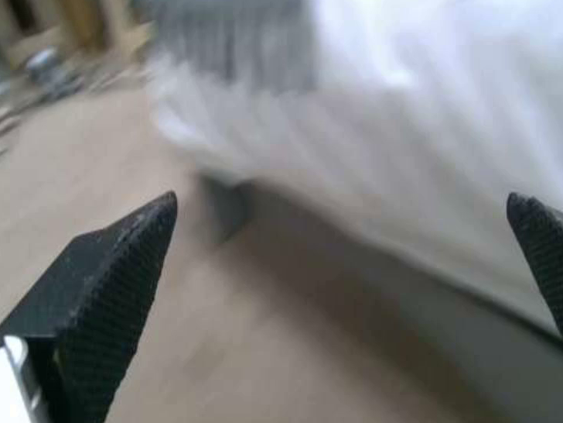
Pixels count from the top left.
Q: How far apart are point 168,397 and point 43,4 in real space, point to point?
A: 210.6 cm
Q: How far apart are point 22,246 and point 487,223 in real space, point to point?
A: 131.9 cm
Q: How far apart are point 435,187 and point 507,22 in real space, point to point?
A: 12.6 cm
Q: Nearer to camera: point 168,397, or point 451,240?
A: Point 451,240
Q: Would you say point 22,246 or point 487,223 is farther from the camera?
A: Point 22,246
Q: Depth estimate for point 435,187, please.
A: 35.9 cm
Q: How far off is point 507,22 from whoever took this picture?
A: 27.6 cm
